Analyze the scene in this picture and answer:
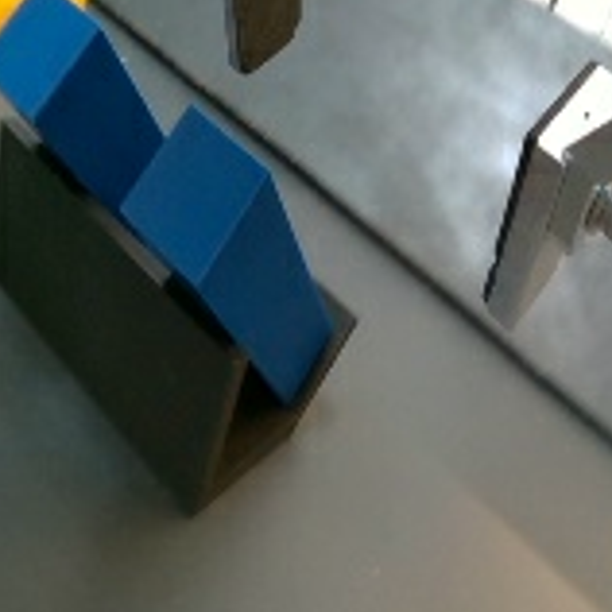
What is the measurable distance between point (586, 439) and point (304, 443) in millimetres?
188

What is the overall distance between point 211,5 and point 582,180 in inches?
17.74

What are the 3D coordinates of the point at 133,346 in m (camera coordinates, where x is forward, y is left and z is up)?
(0.204, 0.057, -0.010)

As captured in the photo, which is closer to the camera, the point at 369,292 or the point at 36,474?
the point at 36,474

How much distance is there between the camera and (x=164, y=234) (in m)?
0.16

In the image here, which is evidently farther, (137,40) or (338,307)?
(137,40)

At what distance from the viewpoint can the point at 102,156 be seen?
20.8cm

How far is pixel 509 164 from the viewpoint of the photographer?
409mm

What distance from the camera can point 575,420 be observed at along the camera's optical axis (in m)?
0.35

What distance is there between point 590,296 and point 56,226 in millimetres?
310

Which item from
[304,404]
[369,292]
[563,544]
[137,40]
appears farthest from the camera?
[137,40]

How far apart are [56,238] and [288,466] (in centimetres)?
10.5

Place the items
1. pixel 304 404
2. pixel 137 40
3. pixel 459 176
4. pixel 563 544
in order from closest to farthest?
pixel 304 404 < pixel 563 544 < pixel 459 176 < pixel 137 40

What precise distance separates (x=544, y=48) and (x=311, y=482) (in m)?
0.33

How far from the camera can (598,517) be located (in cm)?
29.5

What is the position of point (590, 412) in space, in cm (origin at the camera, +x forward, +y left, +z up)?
(35.3, -16.9, -4.7)

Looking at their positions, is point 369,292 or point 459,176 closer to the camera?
point 369,292

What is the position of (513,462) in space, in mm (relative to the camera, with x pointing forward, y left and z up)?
(299, -103, -58)

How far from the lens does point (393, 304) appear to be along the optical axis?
363 millimetres

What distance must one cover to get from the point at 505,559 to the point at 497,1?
33.4cm

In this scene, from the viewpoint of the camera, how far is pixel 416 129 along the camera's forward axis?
428 millimetres

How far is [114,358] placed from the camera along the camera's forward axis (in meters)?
0.21

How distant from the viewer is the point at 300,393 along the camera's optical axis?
24.7 centimetres
